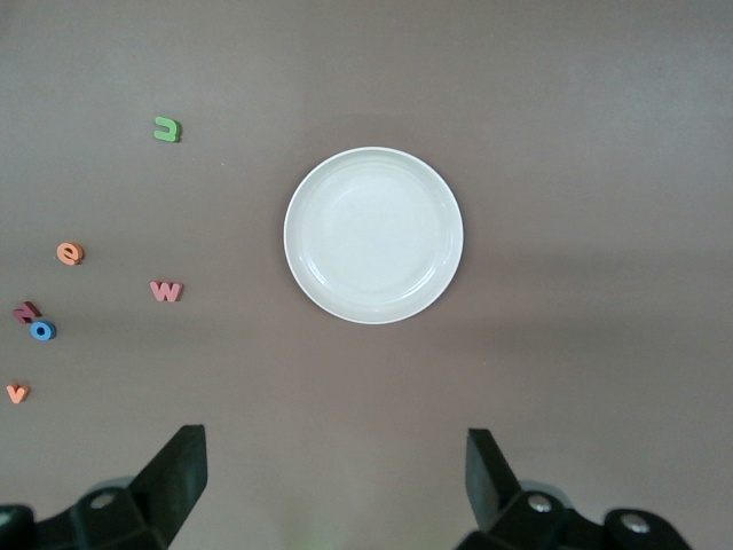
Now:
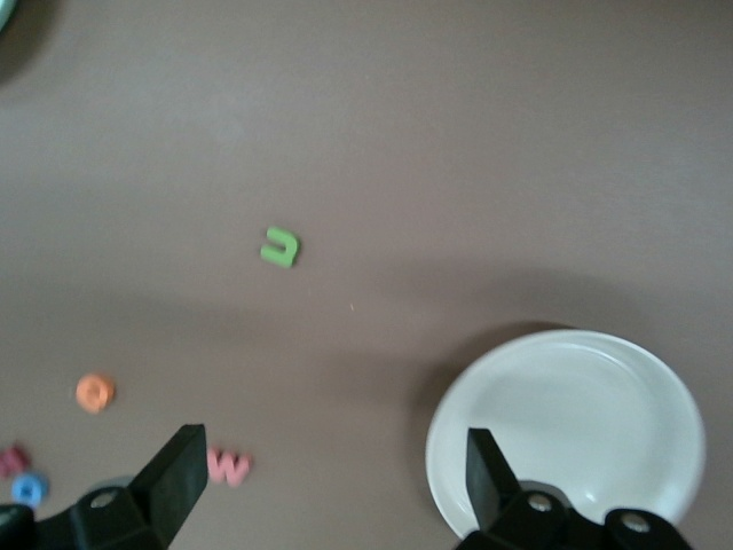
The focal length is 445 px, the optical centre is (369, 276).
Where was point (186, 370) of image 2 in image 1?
[125, 227]
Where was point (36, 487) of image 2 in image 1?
[47, 328]
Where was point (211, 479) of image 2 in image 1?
[158, 303]
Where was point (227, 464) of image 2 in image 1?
[165, 288]
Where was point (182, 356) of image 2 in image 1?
[121, 218]
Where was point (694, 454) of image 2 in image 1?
[459, 221]
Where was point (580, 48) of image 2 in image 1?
out of view
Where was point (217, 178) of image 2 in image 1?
[116, 89]
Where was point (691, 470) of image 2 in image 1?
[460, 233]
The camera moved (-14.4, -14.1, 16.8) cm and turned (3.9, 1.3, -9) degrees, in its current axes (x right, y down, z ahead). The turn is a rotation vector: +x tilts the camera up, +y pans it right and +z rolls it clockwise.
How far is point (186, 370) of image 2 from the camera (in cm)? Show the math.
Match in image 1: (125, 227)
Lens distortion: small
With the camera's turn undone = (125, 227) rotated by (-3.9, -1.3, 9) degrees = (122, 218)
Parallax in y = 218 - 370 = -152 px
Pixels from centre = 218 - 276 = -58 px
Depth = (focal length * move down - pixels from centre * move ahead) / parallax = (445 * (-14.1) - (-58) * 16.8) / (-152) = (-6274.5 - (-974.4)) / (-152) = -5300.1 / (-152) = 34.9 cm
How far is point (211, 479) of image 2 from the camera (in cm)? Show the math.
Match in image 1: (158, 303)
Lens distortion: small
With the camera's turn undone = (158, 303) rotated by (-3.9, -1.3, 9) degrees = (141, 299)
Parallax in y = 299 - 479 = -180 px
Pixels from centre = 299 - 276 = 23 px
Depth = (focal length * move down - pixels from centre * move ahead) / parallax = (445 * (-14.1) - 23 * 16.8) / (-180) = (-6274.5 - 386.4) / (-180) = -6660.9 / (-180) = 37.0 cm
